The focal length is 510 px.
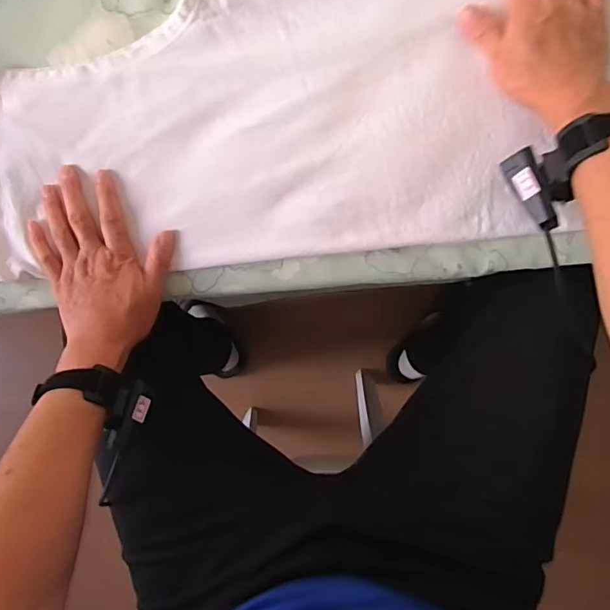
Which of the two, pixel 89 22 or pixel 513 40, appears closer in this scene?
pixel 513 40

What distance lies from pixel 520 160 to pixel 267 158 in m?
0.228

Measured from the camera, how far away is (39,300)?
0.529 m

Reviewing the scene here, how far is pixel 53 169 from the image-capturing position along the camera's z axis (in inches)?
20.19

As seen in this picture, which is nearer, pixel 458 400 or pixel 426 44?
pixel 426 44

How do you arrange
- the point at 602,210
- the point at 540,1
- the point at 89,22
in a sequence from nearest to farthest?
the point at 602,210
the point at 540,1
the point at 89,22

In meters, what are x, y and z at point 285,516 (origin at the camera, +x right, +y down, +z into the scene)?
(-0.021, 0.224, 0.531)

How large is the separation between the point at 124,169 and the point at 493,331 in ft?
1.395

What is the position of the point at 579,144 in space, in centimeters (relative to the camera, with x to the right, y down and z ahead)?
(21.1, -12.3, 42.0)

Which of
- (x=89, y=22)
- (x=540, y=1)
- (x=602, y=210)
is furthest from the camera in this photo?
(x=89, y=22)

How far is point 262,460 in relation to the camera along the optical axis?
0.548 m

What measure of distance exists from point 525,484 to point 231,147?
457mm

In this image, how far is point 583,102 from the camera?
0.433m

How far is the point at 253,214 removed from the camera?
1.668 ft

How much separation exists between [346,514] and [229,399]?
0.569 metres

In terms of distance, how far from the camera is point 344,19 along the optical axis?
0.508 m

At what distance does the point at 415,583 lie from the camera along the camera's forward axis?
0.526 meters

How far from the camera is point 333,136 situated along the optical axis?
508 millimetres

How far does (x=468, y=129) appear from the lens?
20.04 inches

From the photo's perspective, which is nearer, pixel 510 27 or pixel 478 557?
pixel 510 27

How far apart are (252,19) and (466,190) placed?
0.263 meters

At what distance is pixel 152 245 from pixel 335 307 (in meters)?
0.646

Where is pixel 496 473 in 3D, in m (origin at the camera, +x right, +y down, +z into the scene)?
(0.202, 0.180, 0.551)
